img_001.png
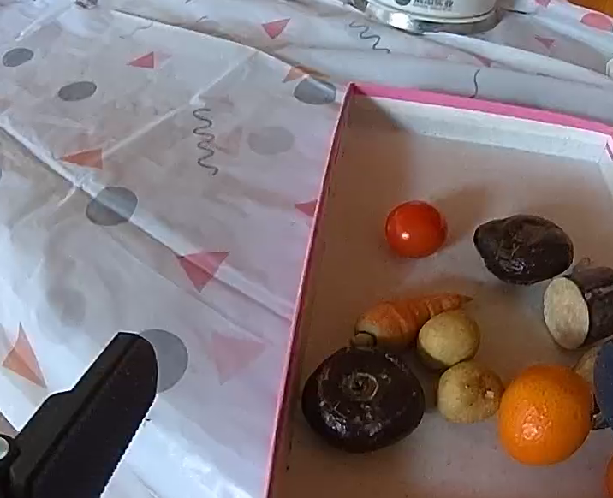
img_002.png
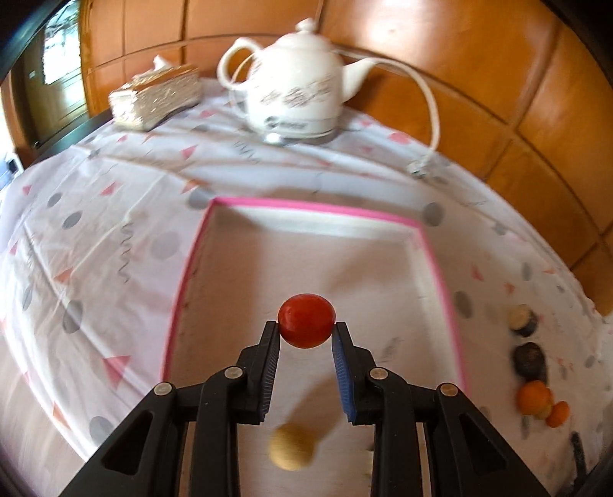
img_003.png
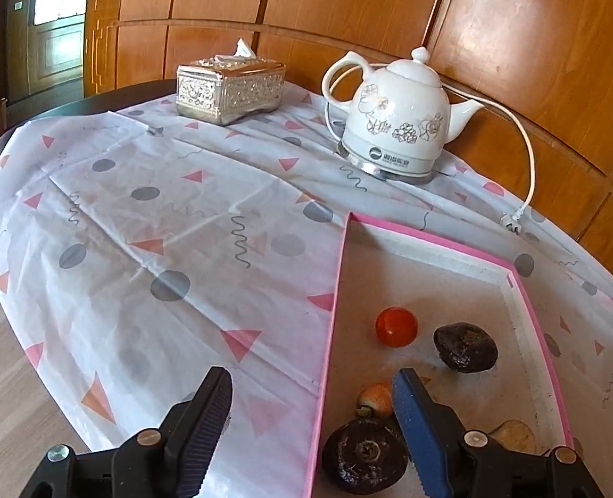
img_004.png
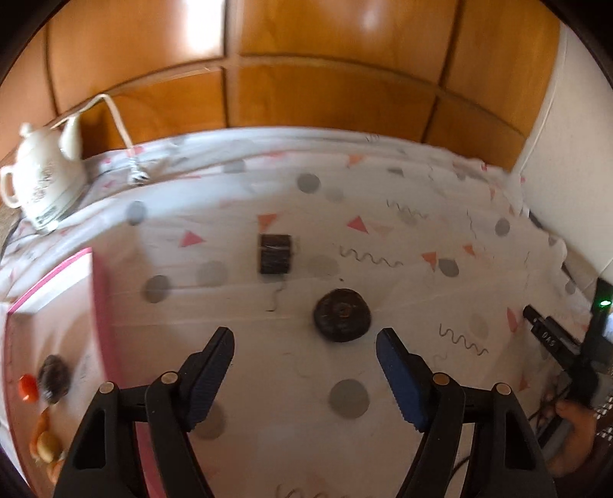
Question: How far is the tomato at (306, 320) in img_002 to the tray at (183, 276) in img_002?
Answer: approximately 8.0 cm

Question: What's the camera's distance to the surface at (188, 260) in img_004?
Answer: approximately 20.5 cm

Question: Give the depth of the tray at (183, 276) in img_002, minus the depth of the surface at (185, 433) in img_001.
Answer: -6.9 cm

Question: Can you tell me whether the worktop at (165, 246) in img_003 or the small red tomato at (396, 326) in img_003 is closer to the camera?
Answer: the small red tomato

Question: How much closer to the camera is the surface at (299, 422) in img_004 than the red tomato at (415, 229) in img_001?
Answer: 11.3 cm

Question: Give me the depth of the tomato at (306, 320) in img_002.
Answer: approximately 11.3 cm

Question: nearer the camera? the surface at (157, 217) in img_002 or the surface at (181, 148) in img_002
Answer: the surface at (157, 217) in img_002

